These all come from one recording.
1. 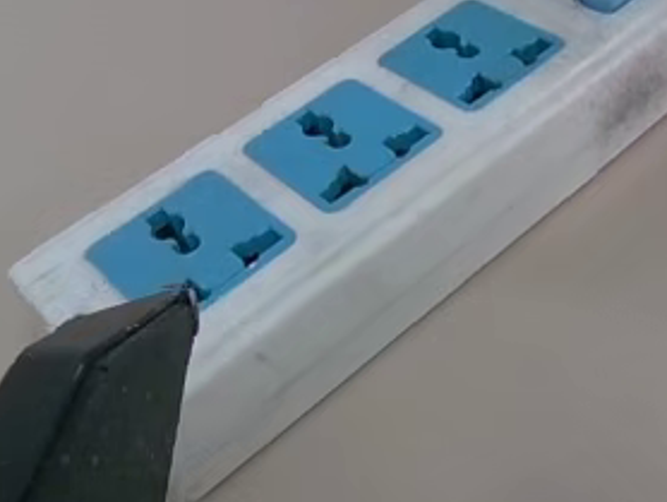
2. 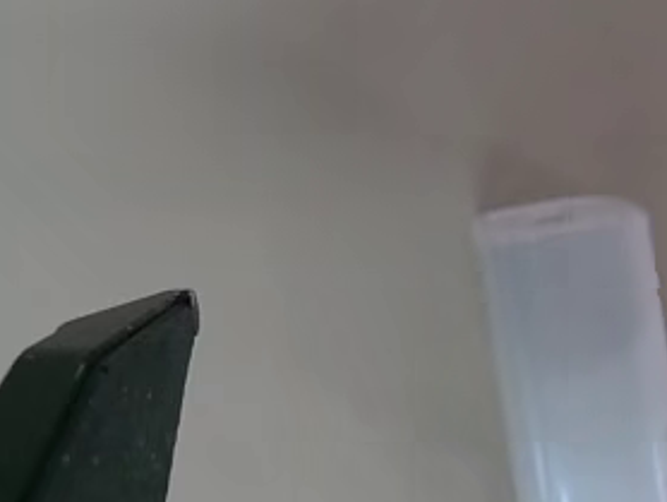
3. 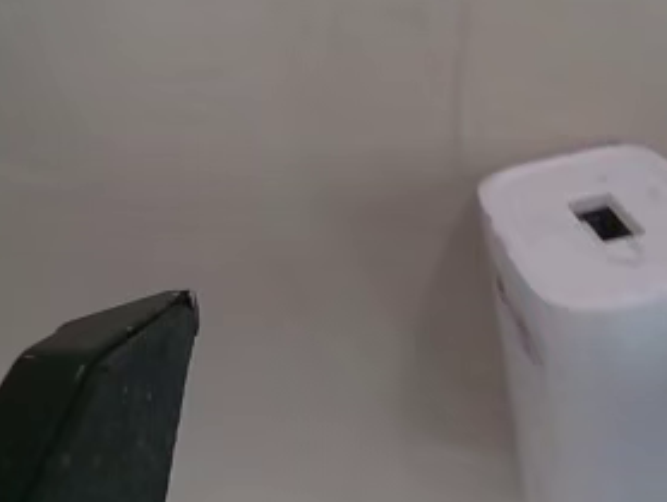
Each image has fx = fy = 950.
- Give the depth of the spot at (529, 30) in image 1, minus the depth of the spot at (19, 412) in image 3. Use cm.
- 14.3 cm
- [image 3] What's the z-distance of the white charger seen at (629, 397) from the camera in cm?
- 8.8 cm
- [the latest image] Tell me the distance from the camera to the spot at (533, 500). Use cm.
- 12.4 cm
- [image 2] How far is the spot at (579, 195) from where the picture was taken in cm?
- 14.2 cm
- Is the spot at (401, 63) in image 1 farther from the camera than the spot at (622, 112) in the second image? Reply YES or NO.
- YES
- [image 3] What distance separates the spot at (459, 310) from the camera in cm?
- 11.9 cm
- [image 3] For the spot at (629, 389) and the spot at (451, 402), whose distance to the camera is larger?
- the spot at (451, 402)
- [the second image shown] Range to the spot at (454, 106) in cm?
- 14.3 cm
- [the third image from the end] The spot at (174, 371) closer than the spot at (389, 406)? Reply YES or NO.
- YES
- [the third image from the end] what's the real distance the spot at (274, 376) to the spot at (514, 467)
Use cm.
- 4.9 cm
